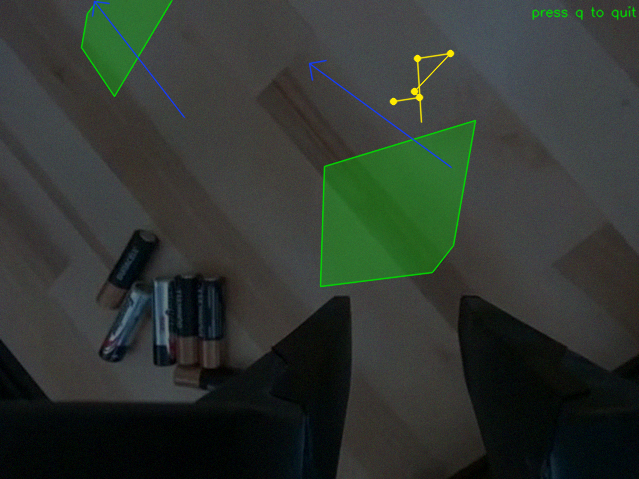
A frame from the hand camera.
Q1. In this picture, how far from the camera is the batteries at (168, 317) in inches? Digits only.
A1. 9.6

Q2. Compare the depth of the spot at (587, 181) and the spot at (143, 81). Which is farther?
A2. spot at (143, 81)

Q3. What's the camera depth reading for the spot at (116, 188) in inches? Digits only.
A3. 10.1

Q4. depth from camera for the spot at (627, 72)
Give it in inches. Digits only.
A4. 6.8

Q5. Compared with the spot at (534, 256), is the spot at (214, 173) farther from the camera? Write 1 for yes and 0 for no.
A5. 1

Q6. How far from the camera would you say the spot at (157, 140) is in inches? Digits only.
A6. 9.7

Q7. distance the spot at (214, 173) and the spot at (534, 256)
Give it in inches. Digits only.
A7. 6.6

